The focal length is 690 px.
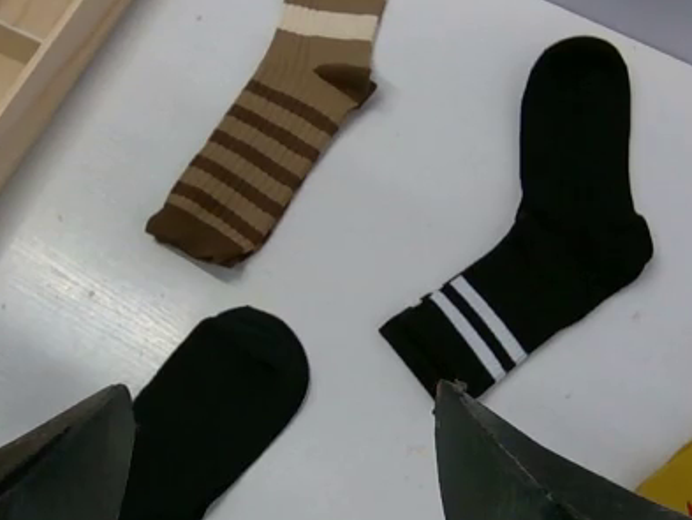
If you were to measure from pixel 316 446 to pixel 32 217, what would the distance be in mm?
266

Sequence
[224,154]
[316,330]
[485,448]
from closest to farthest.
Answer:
[485,448]
[316,330]
[224,154]

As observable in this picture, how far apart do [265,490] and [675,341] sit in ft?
0.964

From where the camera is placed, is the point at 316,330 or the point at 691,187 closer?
the point at 316,330

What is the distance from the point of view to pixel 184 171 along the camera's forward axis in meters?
0.505

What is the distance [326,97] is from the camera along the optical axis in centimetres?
52.4

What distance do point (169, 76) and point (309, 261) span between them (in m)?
0.187

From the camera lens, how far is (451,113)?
53.3cm

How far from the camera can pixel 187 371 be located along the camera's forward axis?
1.504 ft

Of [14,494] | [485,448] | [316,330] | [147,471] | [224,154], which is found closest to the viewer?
[14,494]

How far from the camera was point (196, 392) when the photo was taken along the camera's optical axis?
17.87 inches

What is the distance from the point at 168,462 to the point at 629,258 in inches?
13.32

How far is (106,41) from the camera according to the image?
1.805ft

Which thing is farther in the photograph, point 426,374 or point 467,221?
point 467,221

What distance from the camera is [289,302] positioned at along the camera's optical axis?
18.93 inches

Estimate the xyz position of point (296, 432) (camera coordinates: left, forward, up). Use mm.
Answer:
(33, 450, -114)

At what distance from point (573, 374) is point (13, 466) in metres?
0.426

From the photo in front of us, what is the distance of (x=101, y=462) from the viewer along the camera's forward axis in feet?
0.407

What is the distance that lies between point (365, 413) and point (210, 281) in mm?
142

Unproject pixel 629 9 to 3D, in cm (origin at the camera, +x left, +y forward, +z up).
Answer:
(-20.9, 54.0, 18.4)

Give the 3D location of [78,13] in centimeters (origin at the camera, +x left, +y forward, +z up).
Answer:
(19.5, 50.6, 17.9)

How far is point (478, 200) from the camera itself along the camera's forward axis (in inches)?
20.07

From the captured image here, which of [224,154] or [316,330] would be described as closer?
[316,330]
